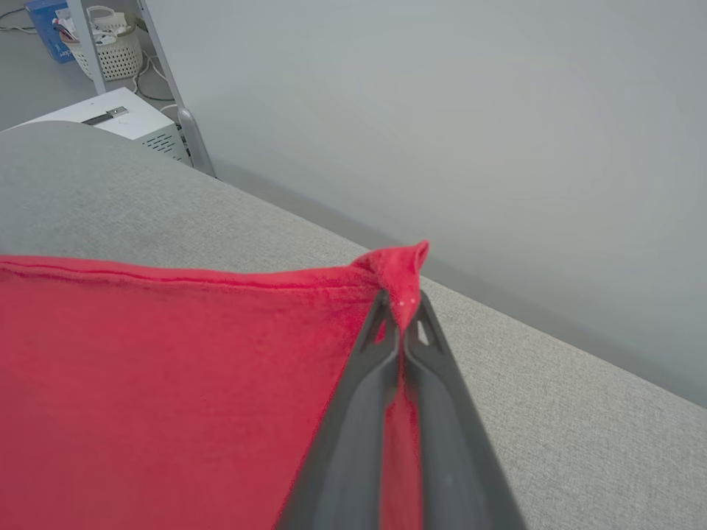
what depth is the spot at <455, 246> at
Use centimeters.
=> 54.0 cm or so.
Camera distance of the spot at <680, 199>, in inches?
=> It's about 12.2 in away.
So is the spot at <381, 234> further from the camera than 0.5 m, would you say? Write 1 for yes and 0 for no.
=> 1
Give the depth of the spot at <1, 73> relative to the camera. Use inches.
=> Somewhere near 61.0 in.
